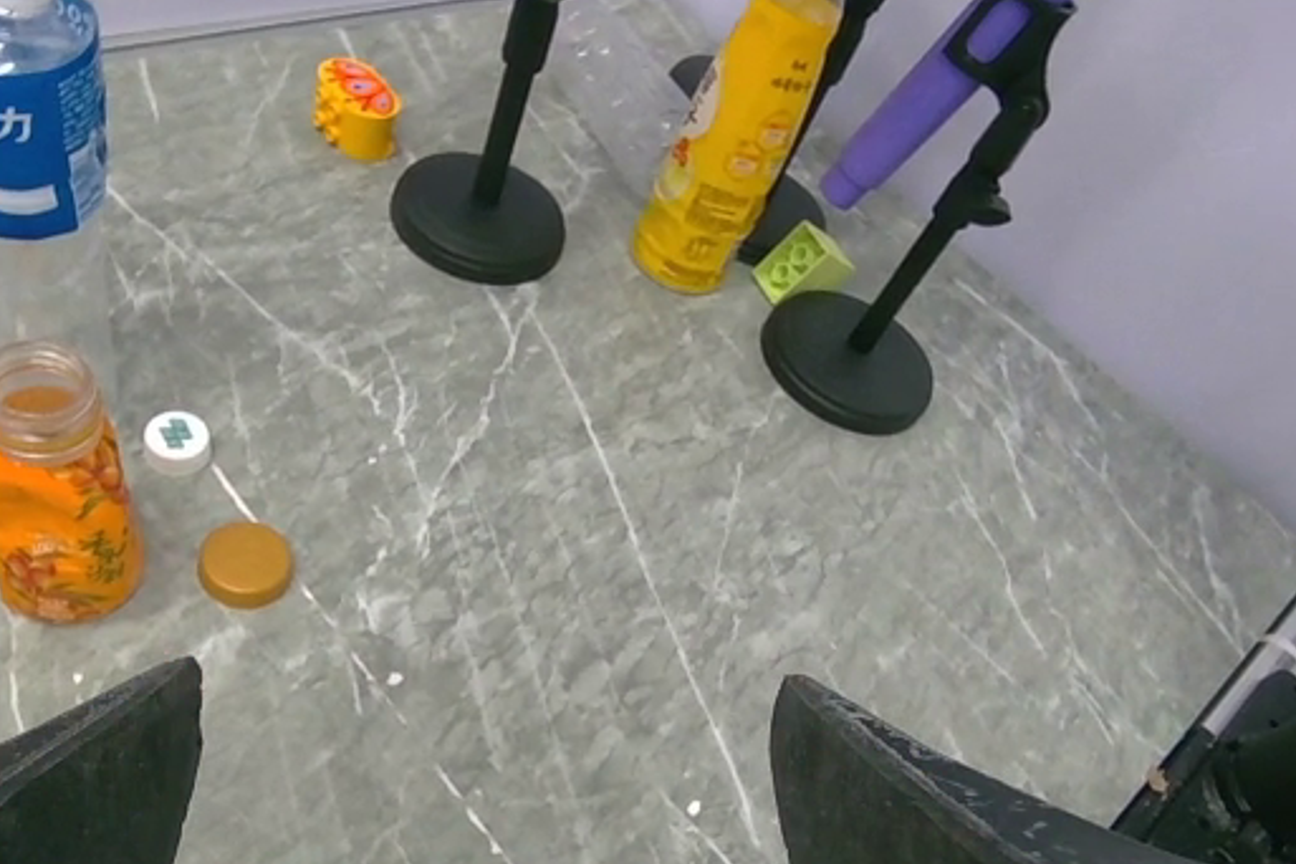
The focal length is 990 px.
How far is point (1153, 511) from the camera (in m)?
0.637
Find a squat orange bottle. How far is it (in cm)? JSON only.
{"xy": [41, 493], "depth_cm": 34.4}
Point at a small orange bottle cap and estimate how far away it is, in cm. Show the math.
Location: (243, 562)
Edges: (200, 565), (291, 565)
Span in the image = 291 - 200 = 91 px
Actual span: about 3.8 cm
Distance from the camera = focal length * actual span / span in the image = 990 * 3.8 / 91 = 41.3 cm
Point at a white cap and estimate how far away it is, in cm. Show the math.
Location: (178, 435)
Edges: (145, 443), (210, 443)
Span in the image = 210 - 145 = 65 px
Actual span: about 2.9 cm
Distance from the camera = focal length * actual span / span in the image = 990 * 2.9 / 65 = 44.2 cm
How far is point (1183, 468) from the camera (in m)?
0.674
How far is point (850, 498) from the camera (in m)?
0.568
